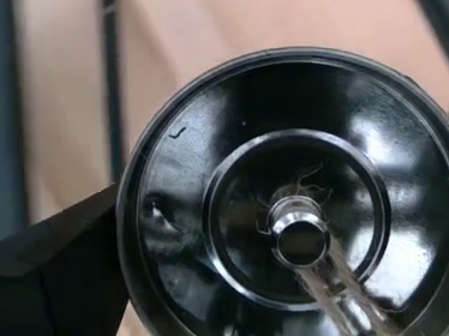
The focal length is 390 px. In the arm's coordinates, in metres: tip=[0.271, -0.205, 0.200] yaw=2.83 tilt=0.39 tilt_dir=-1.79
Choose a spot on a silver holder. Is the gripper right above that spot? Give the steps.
Silver holder: at (299, 198)
Spot straight below the gripper: (293, 191)
Gap right in the picture ≈ 0.000 m
Gap up in the picture ≈ 0.002 m
Picture right, in the arm's axes = (cos(yaw), sin(yaw)) = (cos(2.83), sin(2.83)) = (-0.952, 0.307)
Picture up, in the arm's axes = (-sin(yaw), cos(yaw)) = (-0.307, -0.952)
Move = gap right × picture right + gap up × picture up = 0.000 × (-0.952, 0.307) + 0.002 × (-0.307, -0.952) = (-0.001, -0.002) m
New position = tip + move = (0.271, -0.205) + (-0.001, -0.002) = (0.270, -0.207) m
Distance to move = √((-0.001)² + (-0.002)²) = 0.002 m
Lined up (within 0.02 m)? 0.002 < 0.02, so yes
